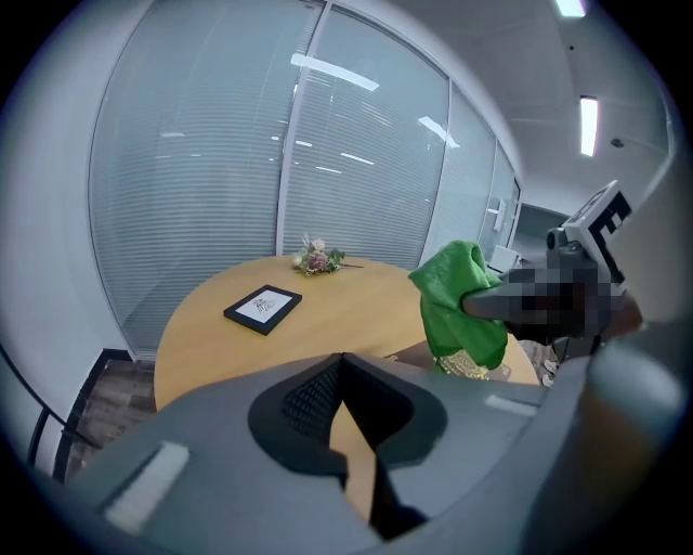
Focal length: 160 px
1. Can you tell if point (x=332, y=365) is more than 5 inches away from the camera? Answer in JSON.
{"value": false}
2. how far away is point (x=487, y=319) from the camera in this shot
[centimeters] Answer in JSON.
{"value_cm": 12.7}
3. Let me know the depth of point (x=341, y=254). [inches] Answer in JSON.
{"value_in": 26.3}
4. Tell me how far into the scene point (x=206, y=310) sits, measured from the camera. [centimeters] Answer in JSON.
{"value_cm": 29.0}
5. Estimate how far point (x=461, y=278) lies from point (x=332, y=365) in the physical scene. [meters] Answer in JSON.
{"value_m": 0.147}
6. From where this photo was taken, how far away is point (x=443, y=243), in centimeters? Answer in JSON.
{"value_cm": 136.4}
